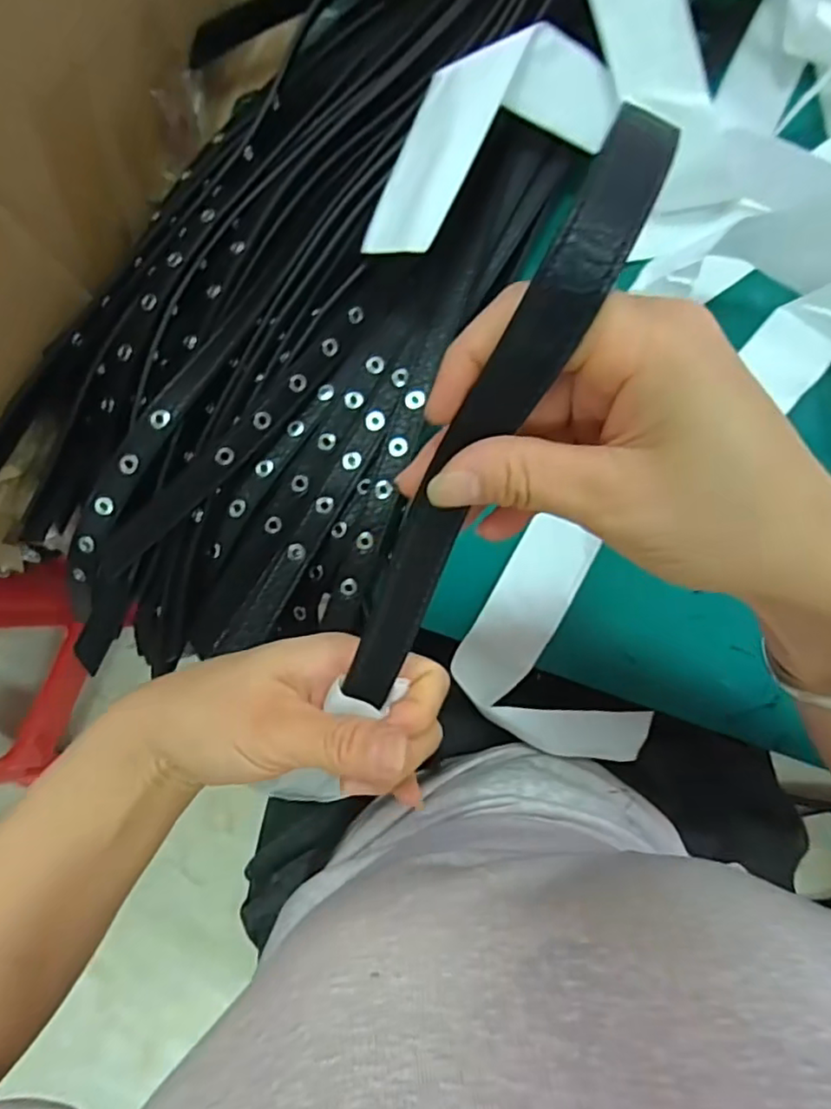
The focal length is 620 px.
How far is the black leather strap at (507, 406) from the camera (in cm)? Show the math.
Edge pixels: (659, 117), (347, 696)
True size: about 20.7 cm
Size in the image = sqrt((659 - 347)^2 + (696 - 117)^2) = 658 px
Depth = focal length * true size / size in the image = 620 * 20.7 / 658 = 19.5 cm
